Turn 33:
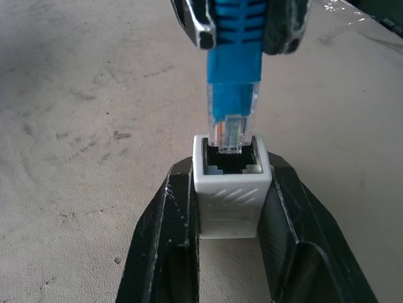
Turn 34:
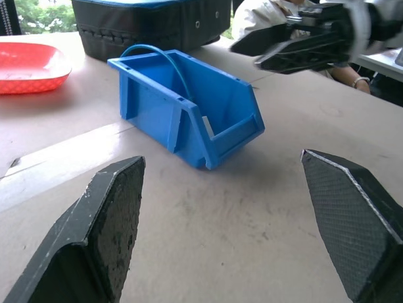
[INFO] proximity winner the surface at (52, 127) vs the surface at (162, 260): The surface at (162, 260).
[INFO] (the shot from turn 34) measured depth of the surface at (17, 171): 239 millimeters.
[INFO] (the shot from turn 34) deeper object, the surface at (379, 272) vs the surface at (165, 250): The surface at (165, 250).
